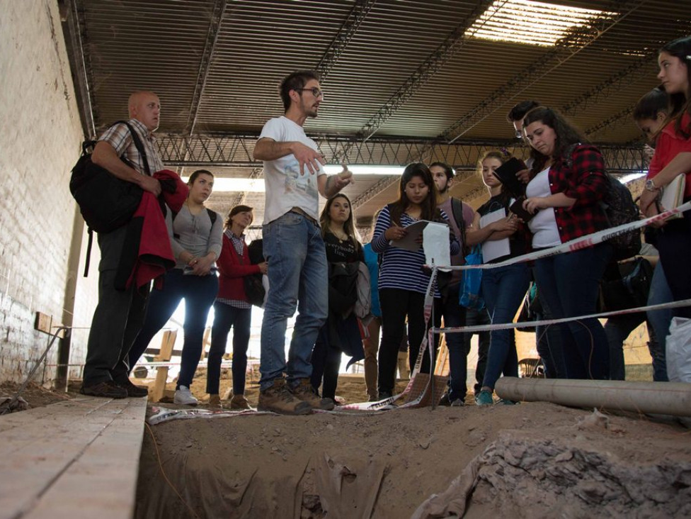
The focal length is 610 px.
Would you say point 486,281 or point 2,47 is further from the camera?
point 2,47

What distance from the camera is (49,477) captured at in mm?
936

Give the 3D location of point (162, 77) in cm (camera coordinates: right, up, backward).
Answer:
(-275, 273, -915)

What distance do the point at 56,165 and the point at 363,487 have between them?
6.00 meters

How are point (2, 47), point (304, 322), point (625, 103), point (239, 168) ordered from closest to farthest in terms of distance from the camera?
1. point (304, 322)
2. point (2, 47)
3. point (625, 103)
4. point (239, 168)

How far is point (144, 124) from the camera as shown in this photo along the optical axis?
328 cm

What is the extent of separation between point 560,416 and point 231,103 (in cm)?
914

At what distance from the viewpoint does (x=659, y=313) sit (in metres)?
2.74

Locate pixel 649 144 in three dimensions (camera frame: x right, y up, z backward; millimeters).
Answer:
(1431, 542, -2860)

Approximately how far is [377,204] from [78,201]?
1406cm

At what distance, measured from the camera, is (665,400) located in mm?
1940

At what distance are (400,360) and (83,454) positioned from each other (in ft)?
22.8

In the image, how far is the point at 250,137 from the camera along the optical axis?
11.4 m

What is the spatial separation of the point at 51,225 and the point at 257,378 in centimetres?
508

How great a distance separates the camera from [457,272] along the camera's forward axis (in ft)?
12.1

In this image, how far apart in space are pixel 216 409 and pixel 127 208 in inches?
47.8

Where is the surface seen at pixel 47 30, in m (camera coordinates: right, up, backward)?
(-2.87, 2.20, -5.86)

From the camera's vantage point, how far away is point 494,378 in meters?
3.22

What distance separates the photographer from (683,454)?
5.07ft

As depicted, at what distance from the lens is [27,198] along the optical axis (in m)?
5.44

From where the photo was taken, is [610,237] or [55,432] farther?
[610,237]

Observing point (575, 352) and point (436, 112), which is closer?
point (575, 352)

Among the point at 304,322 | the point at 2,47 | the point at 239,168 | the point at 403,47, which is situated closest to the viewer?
the point at 304,322
